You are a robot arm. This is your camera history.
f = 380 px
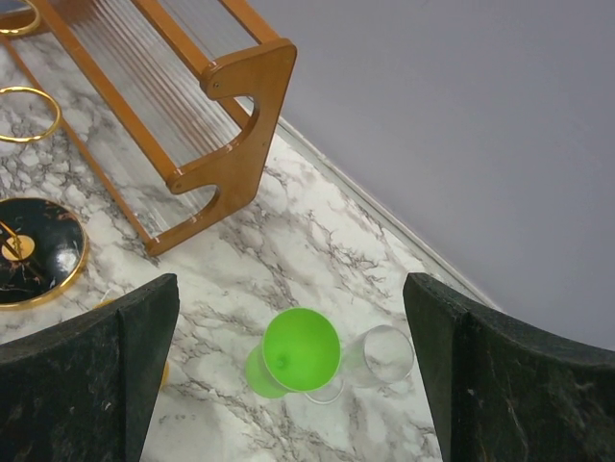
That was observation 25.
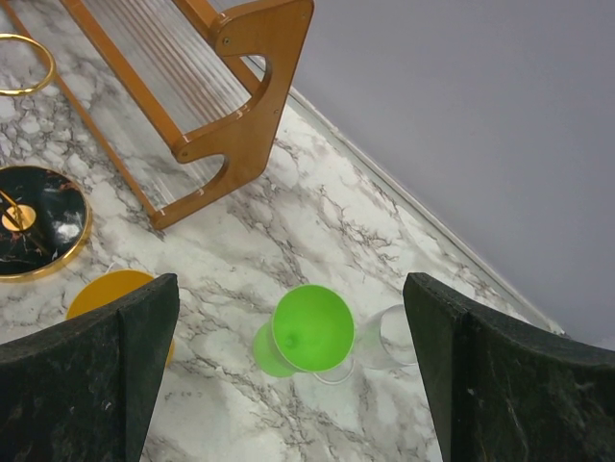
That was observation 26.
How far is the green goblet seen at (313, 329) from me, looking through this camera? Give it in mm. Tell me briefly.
432mm from the camera.

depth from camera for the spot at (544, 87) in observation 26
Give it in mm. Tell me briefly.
434mm from the camera.

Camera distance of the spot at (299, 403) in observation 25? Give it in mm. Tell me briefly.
Roughly 513mm.

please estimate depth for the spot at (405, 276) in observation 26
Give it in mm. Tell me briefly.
Looks like 602mm.

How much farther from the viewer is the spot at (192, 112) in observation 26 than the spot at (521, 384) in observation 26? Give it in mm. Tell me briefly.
549mm.

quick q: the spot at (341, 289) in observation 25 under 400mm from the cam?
no

